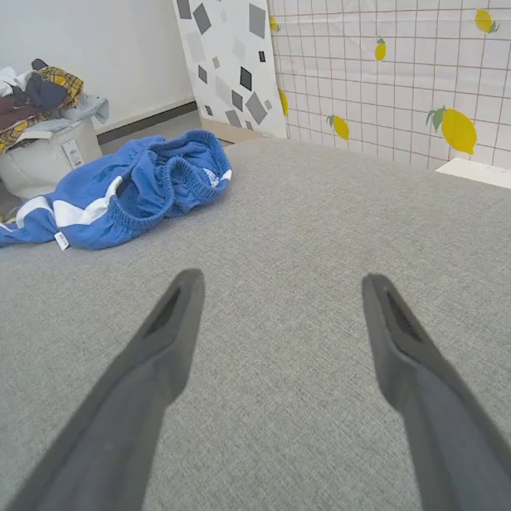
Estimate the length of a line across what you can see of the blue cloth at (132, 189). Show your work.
Actual span: about 23.3 cm
Edges: (16, 243), (221, 148)
Span in the image = sqrt((221 - 16)^2 + (243 - 148)^2) = 226 px
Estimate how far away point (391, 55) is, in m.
0.898
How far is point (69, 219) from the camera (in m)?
0.379
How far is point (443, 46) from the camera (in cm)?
80.1
